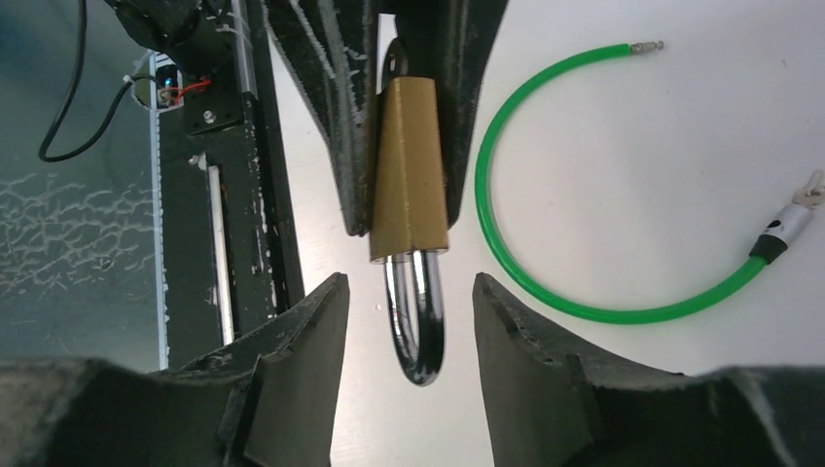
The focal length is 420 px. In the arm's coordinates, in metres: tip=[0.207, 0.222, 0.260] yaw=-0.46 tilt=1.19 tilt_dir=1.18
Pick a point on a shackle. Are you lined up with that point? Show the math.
Shackle: at (416, 336)
Where the gripper would land, going straight down: (411, 281)
Offset right in the picture ~ 0.011 m
Offset up in the picture ~ -0.022 m
Picture right, in the arm's axes = (cos(yaw), sin(yaw)) = (cos(-0.46), sin(-0.46)) = (0.896, -0.444)
Picture up, in the arm's axes = (-sin(yaw), cos(yaw)) = (0.444, 0.896)
Move = offset right * picture right + offset up * picture up = 0.011 * (0.896, -0.444) + (-0.022) * (0.444, 0.896) = (0.000, -0.025) m
Target = tip + move = (0.207, 0.222) + (0.000, -0.025) = (0.207, 0.197) m
Length of the move = sqrt(0.000**2 + (-0.025)**2) = 0.025 m
Lined up (within 0.02 m)? 0.025 >= 0.02, so no
